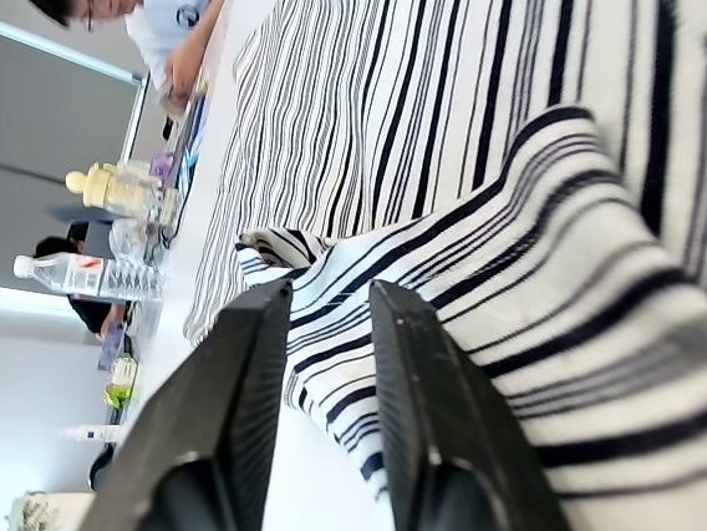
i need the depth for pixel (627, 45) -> Looks like 0.097 m.
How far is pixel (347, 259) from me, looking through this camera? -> Pixel (347, 259) sits about 0.139 m away.
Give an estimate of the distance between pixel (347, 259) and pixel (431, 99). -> I get 0.073 m.
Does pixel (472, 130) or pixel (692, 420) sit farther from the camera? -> The farther one is pixel (472, 130).
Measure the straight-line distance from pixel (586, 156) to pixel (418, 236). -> It's about 0.048 m.
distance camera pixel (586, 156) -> It's about 0.093 m away.
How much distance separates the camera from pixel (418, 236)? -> Approximately 0.120 m.
